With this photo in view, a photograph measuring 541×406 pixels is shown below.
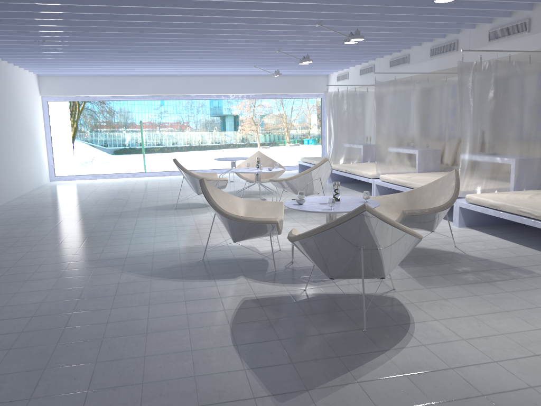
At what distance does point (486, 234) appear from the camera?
5.02 metres

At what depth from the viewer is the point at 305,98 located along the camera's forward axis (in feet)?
40.5

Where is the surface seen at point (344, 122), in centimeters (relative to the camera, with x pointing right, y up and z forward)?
(151, 165, 958)

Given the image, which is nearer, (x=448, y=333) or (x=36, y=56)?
(x=448, y=333)

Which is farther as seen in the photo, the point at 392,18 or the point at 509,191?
the point at 392,18

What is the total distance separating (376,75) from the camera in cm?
949

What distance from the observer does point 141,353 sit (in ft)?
8.42

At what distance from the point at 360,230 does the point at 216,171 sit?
378 inches

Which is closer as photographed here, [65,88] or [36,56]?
[36,56]

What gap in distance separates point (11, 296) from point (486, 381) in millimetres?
3219

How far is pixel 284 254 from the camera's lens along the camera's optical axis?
4451mm

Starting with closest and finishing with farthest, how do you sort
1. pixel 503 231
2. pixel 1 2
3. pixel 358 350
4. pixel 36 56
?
pixel 358 350 → pixel 1 2 → pixel 503 231 → pixel 36 56

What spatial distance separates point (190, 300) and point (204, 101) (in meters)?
10.7

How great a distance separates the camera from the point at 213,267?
13.4 feet

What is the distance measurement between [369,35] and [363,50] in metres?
1.50

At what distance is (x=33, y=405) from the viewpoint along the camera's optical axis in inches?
82.9

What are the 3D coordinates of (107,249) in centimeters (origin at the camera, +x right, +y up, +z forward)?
(-166, -48, 478)

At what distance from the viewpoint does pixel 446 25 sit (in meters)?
6.36

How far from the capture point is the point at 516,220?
176 inches

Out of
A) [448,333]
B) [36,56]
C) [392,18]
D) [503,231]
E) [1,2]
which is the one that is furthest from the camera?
[36,56]

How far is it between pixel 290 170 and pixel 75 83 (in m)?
5.68

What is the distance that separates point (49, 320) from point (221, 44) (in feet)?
18.1

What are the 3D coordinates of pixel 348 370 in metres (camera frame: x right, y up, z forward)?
(0.39, -0.84, 2.33)
